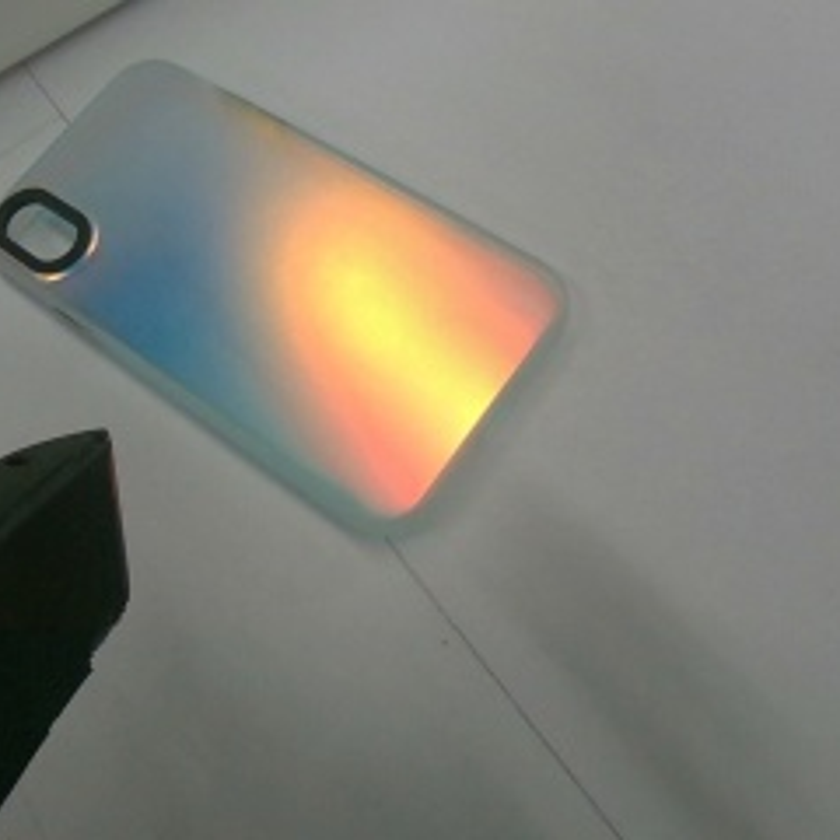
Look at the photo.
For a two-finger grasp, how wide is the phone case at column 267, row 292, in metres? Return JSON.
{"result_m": 0.073}
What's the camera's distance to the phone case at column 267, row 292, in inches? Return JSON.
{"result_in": 7.1}
